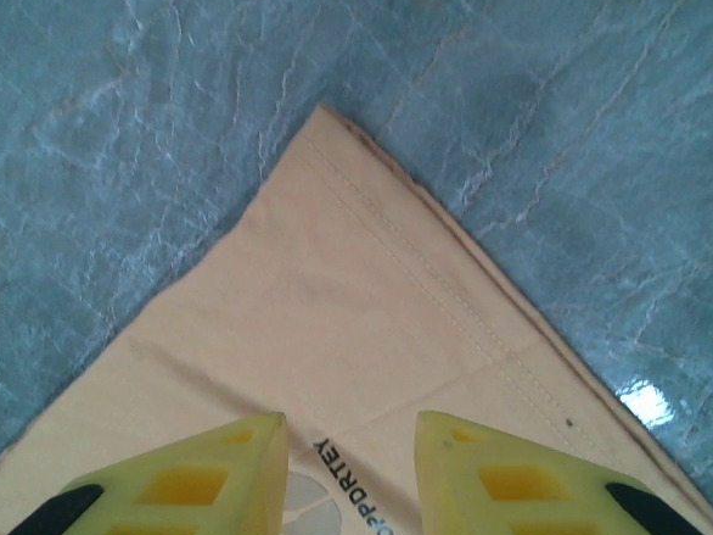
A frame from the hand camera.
Looking through the camera, the shirt at <357, 296> is about 16.3 cm away.
Looking through the camera, the spot at <672, 286> is about 13.6 cm away.
Looking through the camera, the spot at <230, 511> is about 5.9 cm away.
Looking through the camera, the spot at <456, 425> is about 8.3 cm away.
Looking through the camera, the spot at <286, 170> is about 15.7 cm away.
Looking through the camera, the spot at <616, 378> is about 14.8 cm away.
